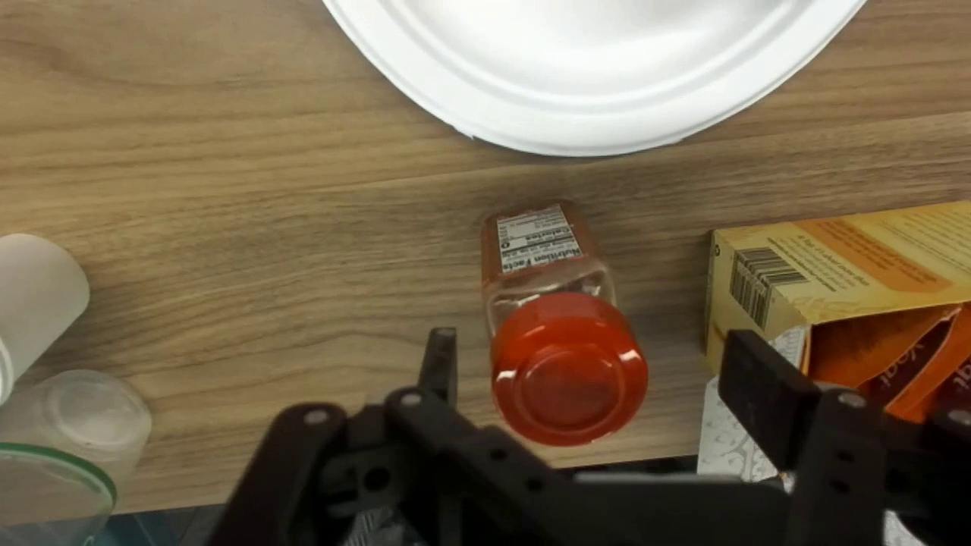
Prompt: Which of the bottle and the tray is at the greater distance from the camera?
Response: tray

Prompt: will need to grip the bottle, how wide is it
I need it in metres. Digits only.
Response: 0.036

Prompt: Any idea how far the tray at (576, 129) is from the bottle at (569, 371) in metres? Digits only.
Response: 0.104

